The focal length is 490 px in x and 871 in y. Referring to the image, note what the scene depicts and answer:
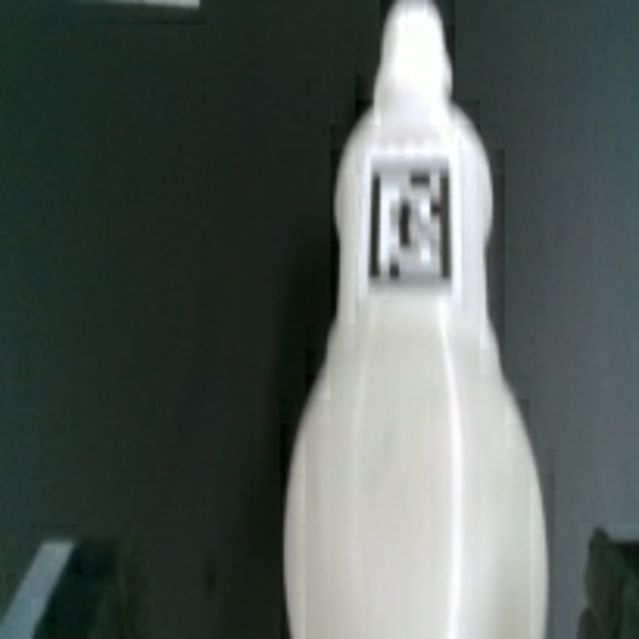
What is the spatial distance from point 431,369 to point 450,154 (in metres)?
0.04

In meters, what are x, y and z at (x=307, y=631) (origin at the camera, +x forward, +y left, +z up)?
(0.104, 0.003, -0.037)

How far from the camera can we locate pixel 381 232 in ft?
0.39

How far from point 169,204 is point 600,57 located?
0.16m

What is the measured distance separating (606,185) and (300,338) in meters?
0.11

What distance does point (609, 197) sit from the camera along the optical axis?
16.7 centimetres

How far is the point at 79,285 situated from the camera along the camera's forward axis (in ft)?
0.55

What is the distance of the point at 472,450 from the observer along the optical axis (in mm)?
97

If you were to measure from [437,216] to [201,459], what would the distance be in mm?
84

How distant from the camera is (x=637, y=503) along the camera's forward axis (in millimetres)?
147

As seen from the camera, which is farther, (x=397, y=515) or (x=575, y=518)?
(x=575, y=518)

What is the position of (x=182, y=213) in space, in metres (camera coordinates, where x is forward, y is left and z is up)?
(0.171, 0.047, 0.021)

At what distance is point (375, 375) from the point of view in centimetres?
10.5

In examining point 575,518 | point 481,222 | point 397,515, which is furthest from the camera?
point 575,518

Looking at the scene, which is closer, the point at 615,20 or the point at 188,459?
the point at 188,459

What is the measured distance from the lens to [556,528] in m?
0.15

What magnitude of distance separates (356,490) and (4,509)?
117 mm

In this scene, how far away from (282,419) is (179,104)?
7.6cm

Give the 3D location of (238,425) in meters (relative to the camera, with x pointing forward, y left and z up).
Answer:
(0.156, 0.025, -0.019)

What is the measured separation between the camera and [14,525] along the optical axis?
0.500ft

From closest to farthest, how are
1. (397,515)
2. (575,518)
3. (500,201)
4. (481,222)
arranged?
(397,515), (481,222), (575,518), (500,201)

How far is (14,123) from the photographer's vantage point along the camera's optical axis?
0.592ft

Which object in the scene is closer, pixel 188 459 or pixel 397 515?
pixel 397 515
